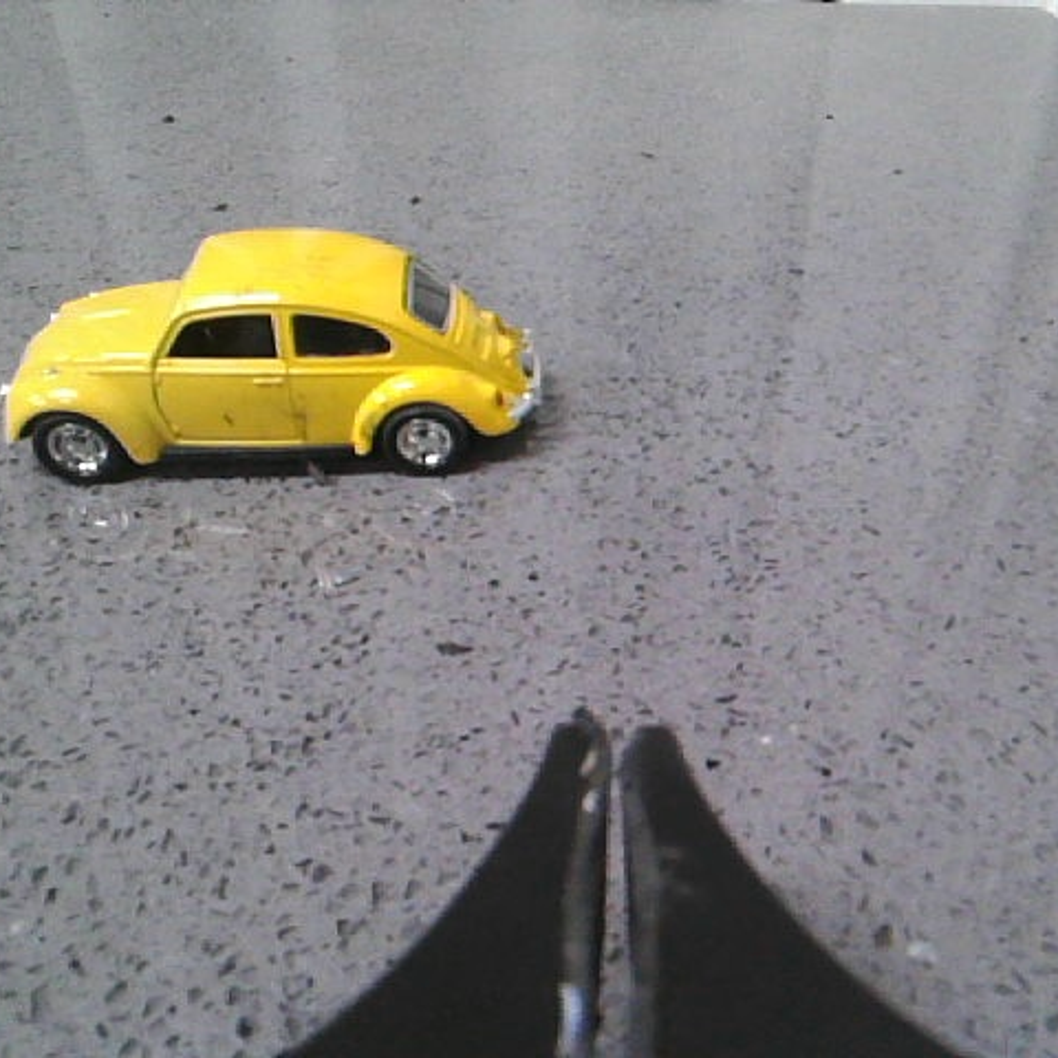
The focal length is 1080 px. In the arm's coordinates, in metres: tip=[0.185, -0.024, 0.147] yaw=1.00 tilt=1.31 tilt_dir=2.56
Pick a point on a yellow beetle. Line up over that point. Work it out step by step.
Yellow beetle: at (265, 351)
Spot straight below the gripper: (619, 999)
Gap right in the picture ~ -0.067 m
Gap up in the picture ~ 0.117 m
Picture right, in the arm's axes = (cos(yaw), sin(yaw)) = (cos(1.00), sin(1.00)) = (0.540, 0.841)
Picture up, in the arm's axes = (-sin(yaw), cos(yaw)) = (-0.841, 0.540)
Move = gap right * picture right + gap up * picture up = -0.067 * (0.540, 0.841) + 0.117 * (-0.841, 0.540) = (-0.135, 0.007) m
Target = tip + move = (0.185, -0.024) + (-0.135, 0.007) = (0.050, -0.017) m
Length of the move = sqrt((-0.135)**2 + 0.007**2) = 0.135 m
Lined up to begin with (within 0.02 m)? 0.135 >= 0.02, so no
